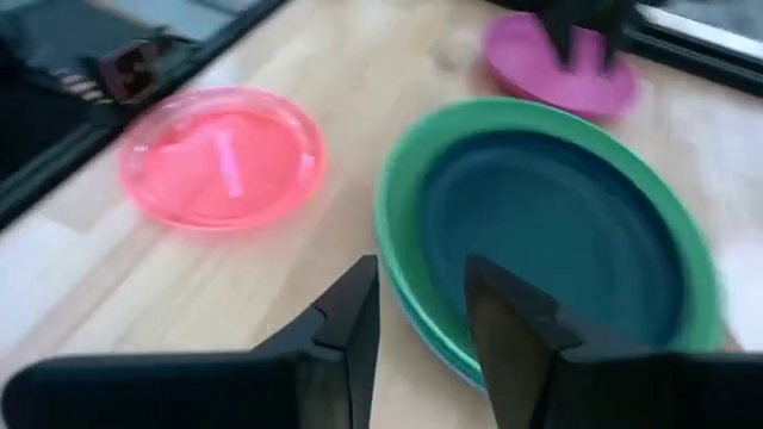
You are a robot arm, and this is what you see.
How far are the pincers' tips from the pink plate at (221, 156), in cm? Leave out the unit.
26.4

